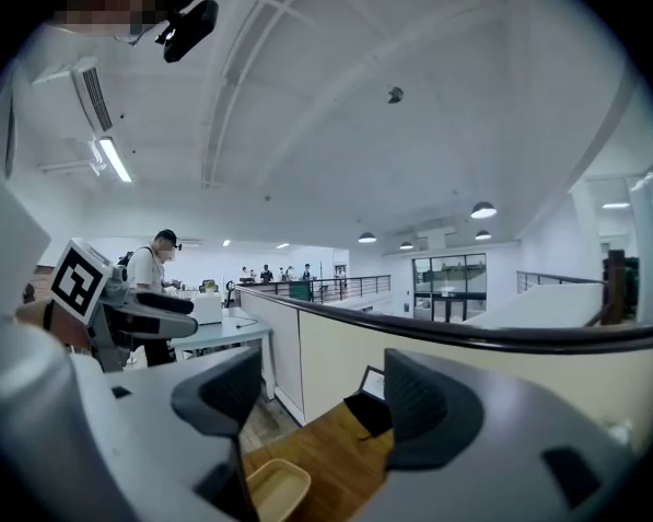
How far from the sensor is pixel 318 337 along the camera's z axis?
0.832m

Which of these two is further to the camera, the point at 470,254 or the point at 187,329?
the point at 470,254

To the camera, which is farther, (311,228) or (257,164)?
(311,228)

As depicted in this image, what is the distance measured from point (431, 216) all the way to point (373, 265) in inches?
111.45

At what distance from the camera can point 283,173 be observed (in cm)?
328.1

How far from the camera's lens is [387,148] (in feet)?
8.418

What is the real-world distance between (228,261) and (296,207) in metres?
2.891

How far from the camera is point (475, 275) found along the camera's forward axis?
4477 millimetres

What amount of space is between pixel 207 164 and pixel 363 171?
10.246 ft

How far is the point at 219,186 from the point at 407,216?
5338 mm

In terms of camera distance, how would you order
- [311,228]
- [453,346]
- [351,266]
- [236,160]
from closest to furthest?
1. [453,346]
2. [236,160]
3. [311,228]
4. [351,266]

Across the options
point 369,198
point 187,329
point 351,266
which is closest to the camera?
point 187,329

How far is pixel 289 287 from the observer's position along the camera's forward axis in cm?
490.4

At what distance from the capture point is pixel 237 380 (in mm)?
64

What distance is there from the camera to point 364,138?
241.7 centimetres

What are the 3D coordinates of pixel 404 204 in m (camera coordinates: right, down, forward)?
(2.163, -1.597, 4.272)

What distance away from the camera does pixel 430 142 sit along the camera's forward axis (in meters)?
2.274

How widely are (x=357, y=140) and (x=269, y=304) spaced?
2867 millimetres

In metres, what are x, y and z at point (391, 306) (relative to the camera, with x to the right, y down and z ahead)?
(2.670, 1.882, 6.430)

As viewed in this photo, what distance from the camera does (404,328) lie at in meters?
0.519

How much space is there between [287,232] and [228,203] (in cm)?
168.4

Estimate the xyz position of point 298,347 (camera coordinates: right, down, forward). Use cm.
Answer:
(-18.6, 56.6, 99.5)

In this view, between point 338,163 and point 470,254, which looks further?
point 470,254
